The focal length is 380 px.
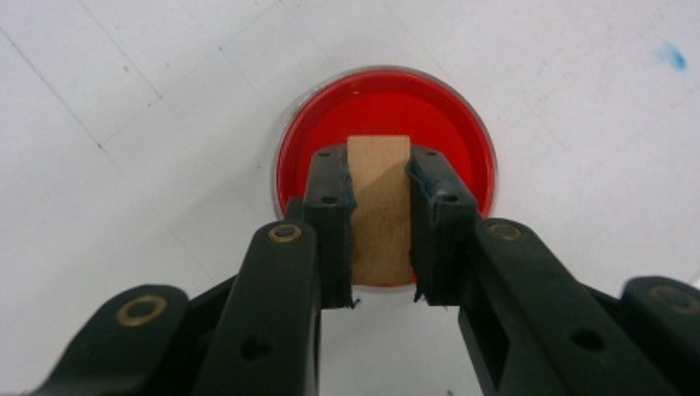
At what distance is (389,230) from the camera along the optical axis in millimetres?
98

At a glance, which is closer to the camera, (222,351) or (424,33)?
(222,351)

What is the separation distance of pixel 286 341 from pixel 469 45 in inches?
5.30

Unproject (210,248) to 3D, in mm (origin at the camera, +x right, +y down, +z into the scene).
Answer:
(-54, 19, 144)

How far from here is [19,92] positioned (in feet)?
0.477

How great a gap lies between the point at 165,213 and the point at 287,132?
59 millimetres

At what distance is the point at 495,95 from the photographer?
0.145 meters

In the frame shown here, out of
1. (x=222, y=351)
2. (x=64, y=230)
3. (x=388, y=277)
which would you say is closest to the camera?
(x=222, y=351)

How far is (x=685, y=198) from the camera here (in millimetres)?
144

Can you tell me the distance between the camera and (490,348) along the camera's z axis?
0.072m

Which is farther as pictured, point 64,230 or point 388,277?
point 64,230

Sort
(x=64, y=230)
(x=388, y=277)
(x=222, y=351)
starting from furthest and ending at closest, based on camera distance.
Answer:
1. (x=64, y=230)
2. (x=388, y=277)
3. (x=222, y=351)

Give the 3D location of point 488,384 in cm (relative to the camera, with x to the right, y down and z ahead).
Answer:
(2.6, 3.6, 7.0)

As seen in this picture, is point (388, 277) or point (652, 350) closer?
point (652, 350)

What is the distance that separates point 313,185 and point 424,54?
8.7cm

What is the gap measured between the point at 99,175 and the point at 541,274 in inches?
6.08

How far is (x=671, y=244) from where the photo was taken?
144 mm

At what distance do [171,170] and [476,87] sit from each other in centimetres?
12.2

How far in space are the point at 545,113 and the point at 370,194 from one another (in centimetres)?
9.1

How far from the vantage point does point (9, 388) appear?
0.142 metres

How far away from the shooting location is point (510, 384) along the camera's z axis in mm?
61

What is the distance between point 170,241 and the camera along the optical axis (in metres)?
0.144

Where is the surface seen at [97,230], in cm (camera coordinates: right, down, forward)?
(-9.7, 1.3, 14.4)
